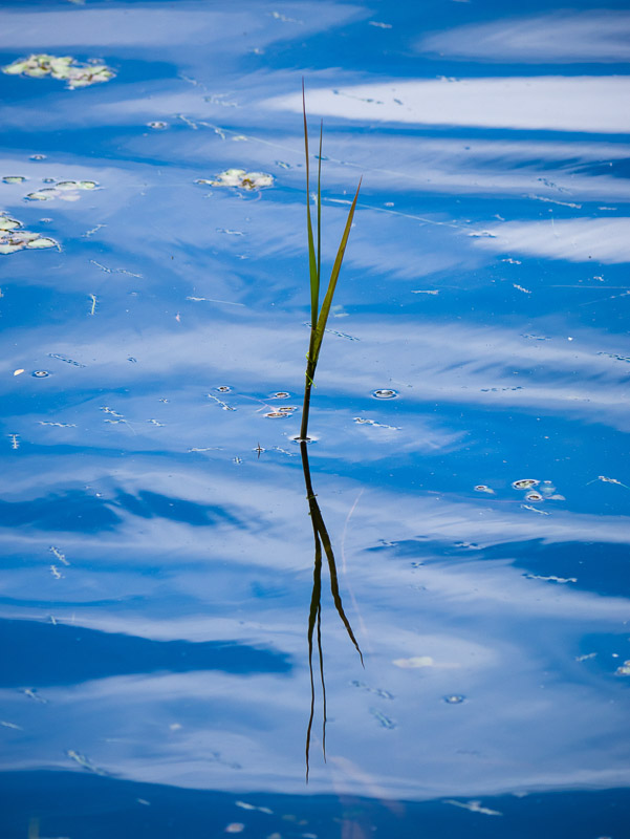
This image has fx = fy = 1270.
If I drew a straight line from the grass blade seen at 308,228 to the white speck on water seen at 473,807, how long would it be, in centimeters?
approx. 63 cm
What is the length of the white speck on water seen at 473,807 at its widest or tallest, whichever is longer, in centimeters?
approx. 6 cm
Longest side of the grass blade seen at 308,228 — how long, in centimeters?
approx. 28 cm
